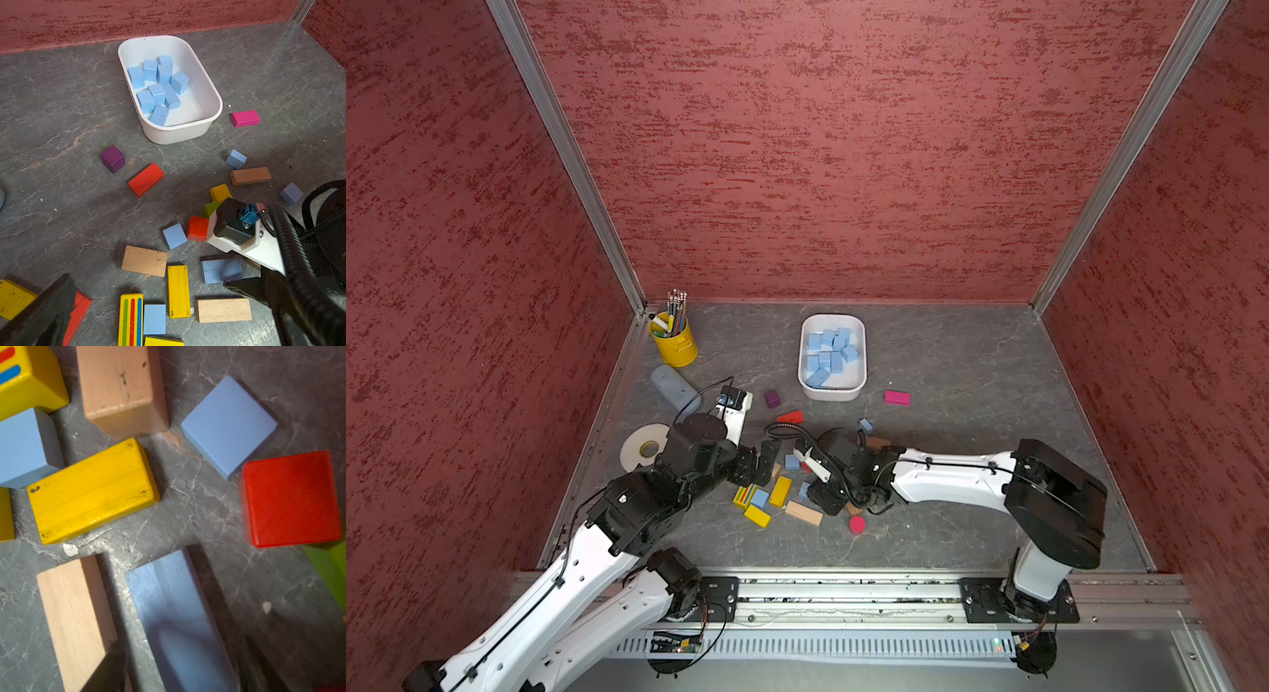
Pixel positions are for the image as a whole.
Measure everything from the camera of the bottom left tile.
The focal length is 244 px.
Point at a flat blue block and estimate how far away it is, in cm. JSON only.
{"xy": [228, 425], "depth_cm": 10.3}
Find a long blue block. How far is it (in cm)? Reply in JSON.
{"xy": [168, 601], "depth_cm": 10.5}
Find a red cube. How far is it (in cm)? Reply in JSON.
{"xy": [289, 499], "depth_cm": 8.5}
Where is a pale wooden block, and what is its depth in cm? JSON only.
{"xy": [74, 615], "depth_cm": 11.2}
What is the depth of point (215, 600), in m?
0.116
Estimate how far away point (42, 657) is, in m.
0.130
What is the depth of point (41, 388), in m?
0.115
